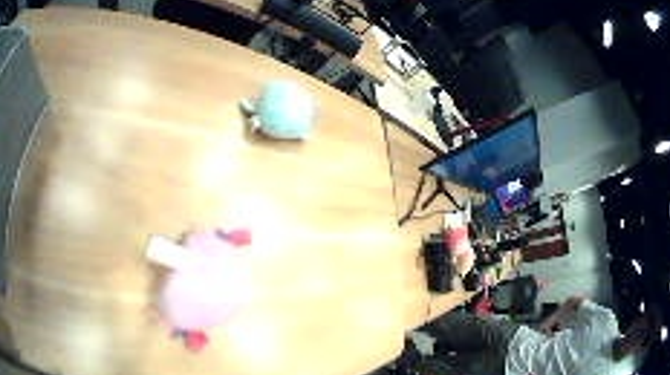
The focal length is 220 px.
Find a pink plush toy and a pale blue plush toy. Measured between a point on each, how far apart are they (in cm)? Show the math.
Pink plush toy: pixel (206, 289), depth ≈ 22.8 cm
Pale blue plush toy: pixel (284, 113), depth ≈ 37.0 cm
Gap across the image ≈ 26.1 cm
Depth gap = 37.0 − 22.8 = 14.2 cm
Total distance = √(gap across the image² + depth gap²) = √(26.1² + 14.2²) = 29.7 cm
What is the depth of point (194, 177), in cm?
32.6
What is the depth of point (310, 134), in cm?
49.7
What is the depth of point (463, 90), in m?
2.23
